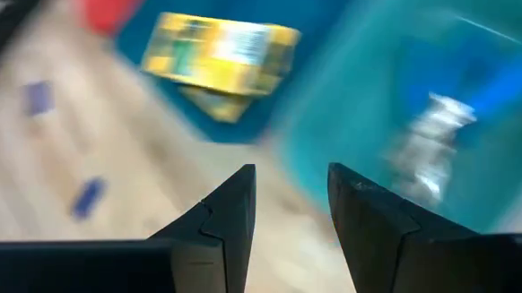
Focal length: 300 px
What lateral offset do the fingertips have to make up to be aligned with the blue eraser block at 92,190, in mm? -> Left: 217 mm
Per the end effector's camera, does it need to go up or down to point at the teal bin at 437,6? -> Up
Is the tool tip left of the teal bin at 437,6? -> Yes
How much distance separates the camera from the blue eraser block at 92,190, in mm? -> 341 mm
